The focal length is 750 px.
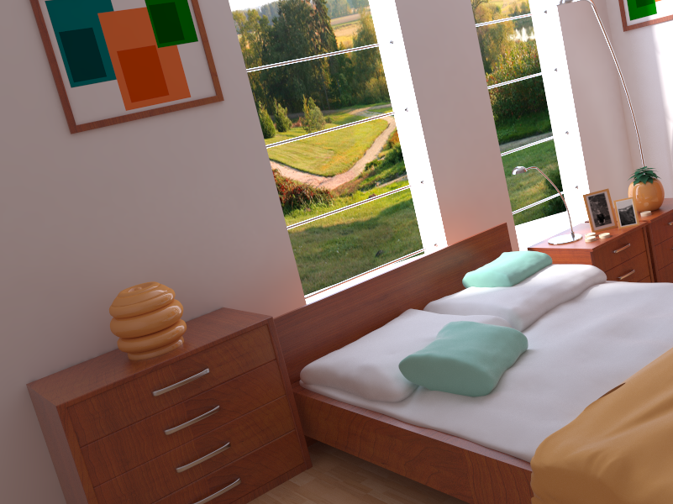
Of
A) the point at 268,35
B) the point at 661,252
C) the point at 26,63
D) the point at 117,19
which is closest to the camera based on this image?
the point at 26,63

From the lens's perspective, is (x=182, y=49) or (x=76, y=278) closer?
(x=76, y=278)

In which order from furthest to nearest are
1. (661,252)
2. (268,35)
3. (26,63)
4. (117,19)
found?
(268,35) > (661,252) > (117,19) > (26,63)

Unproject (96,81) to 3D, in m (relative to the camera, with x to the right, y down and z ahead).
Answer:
(-0.90, -0.64, 2.78)

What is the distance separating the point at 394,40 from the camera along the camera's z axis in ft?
12.0

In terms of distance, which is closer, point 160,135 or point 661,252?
point 160,135

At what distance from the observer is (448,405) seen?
2.38m

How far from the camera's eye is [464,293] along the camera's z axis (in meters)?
3.28

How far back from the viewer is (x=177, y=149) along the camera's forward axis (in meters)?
2.97

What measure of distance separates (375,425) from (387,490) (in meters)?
0.26

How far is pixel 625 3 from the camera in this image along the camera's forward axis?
174 inches

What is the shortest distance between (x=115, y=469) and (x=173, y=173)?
3.79ft

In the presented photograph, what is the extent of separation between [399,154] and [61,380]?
394cm

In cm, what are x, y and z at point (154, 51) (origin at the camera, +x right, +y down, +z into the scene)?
(-71, -78, 290)

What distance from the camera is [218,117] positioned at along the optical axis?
10.1 ft

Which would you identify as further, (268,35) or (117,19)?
(268,35)

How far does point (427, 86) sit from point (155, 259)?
165 centimetres

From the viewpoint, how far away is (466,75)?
12.7ft

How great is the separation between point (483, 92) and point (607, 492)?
2608 millimetres

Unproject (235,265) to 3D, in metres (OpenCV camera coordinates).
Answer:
(-0.42, 0.06, 3.13)

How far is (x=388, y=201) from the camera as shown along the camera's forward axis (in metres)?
6.04

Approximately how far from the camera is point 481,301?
3.09 meters

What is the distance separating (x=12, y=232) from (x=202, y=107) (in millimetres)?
890
